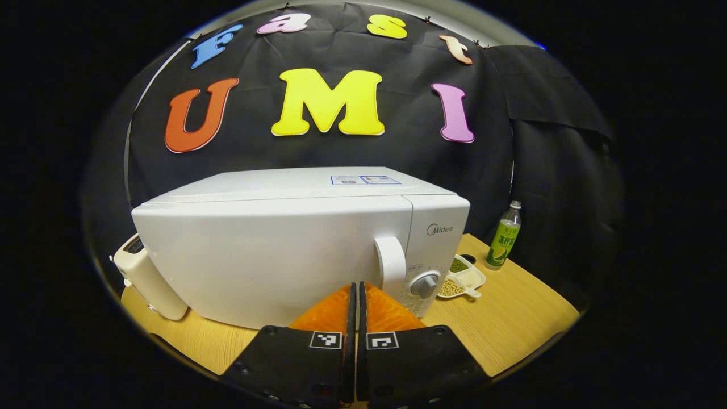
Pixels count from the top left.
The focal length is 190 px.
- distance camera to the spot at (220, 119) (cm): 35.6
- farther from lens, the spot at (451, 321) or the spot at (377, 135): spot at (377, 135)
- the spot at (430, 191) camera range (cm): 18.5
